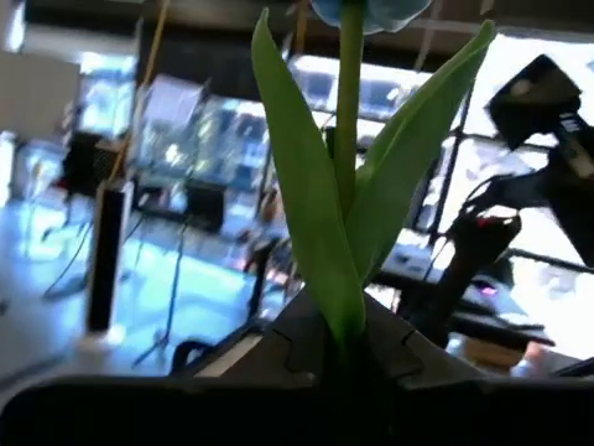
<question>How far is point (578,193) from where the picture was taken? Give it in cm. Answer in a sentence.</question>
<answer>From where the picture was taken, point (578,193) is about 26.5 cm away.</answer>
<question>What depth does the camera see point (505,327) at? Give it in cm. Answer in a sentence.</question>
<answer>Measured from the camera, point (505,327) is 114.6 cm away.</answer>
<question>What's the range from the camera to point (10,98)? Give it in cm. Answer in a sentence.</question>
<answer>The depth of point (10,98) is 297.0 cm.</answer>
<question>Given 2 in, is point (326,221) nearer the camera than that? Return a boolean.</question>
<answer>False</answer>
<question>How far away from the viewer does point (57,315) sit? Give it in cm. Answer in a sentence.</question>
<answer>The camera sees point (57,315) at a depth of 252.8 cm.</answer>
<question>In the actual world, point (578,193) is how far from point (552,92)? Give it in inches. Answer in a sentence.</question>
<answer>The segment joining point (578,193) and point (552,92) has a length of 3.1 in.</answer>
